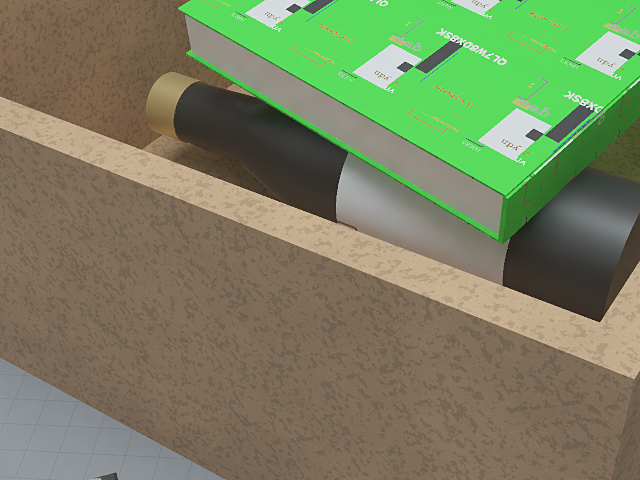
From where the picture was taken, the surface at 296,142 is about 43 cm away.
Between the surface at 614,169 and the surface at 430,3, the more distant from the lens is the surface at 614,169.
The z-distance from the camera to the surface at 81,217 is 32 cm.
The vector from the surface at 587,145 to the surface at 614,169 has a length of 12 cm.
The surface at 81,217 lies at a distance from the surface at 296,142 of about 13 cm.
